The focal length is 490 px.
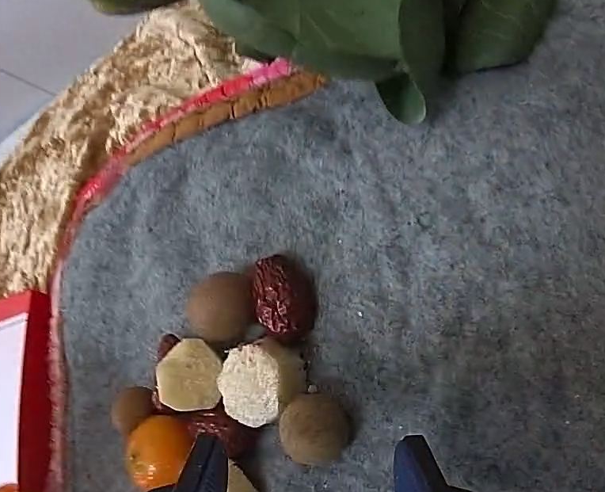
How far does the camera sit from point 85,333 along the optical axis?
0.231 meters

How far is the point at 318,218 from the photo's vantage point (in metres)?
0.168

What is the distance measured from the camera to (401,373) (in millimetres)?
138

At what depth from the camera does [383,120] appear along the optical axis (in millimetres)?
149

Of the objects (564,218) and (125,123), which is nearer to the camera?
(564,218)

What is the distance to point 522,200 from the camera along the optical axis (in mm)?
123

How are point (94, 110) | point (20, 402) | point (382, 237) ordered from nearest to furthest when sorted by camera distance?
1. point (382, 237)
2. point (20, 402)
3. point (94, 110)

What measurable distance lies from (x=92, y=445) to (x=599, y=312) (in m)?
0.228

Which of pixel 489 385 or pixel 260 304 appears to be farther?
pixel 260 304

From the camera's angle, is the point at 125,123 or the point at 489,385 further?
the point at 125,123

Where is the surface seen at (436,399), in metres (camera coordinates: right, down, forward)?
(0.038, 0.043, 0.129)

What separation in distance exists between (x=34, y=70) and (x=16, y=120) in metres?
0.079

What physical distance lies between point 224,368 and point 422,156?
0.096 meters

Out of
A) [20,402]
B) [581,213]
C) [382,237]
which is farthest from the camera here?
[20,402]

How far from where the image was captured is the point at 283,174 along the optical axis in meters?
0.178

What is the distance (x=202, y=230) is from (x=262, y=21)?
0.109 metres

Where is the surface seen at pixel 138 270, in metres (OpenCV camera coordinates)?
(-0.076, 0.010, 0.218)

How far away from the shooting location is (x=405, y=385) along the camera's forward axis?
136mm

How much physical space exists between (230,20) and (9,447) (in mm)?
303

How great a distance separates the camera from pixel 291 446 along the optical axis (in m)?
0.142

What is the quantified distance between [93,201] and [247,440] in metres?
0.162

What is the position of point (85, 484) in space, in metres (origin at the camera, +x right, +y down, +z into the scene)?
(-0.113, 0.118, 0.209)

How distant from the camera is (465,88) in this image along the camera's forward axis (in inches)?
5.28
